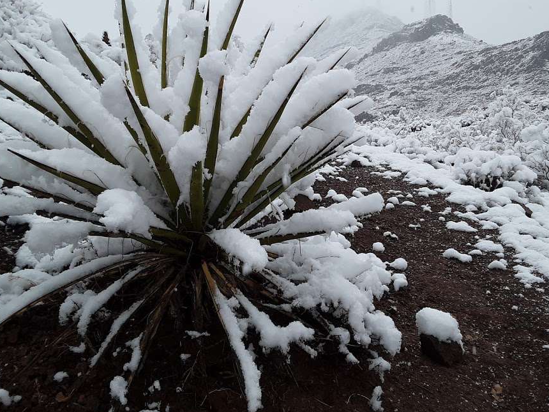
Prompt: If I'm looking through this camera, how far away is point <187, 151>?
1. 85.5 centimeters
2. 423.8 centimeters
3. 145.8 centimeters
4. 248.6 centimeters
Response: 1

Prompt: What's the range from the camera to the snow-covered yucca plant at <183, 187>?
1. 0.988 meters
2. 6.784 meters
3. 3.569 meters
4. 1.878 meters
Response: 1

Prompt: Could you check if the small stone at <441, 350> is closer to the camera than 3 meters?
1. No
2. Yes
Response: 2

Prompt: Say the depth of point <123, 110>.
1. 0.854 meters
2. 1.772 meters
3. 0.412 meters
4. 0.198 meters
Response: 1

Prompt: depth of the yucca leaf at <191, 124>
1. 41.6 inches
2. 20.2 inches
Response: 1

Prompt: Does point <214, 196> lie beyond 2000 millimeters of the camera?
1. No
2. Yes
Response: 1

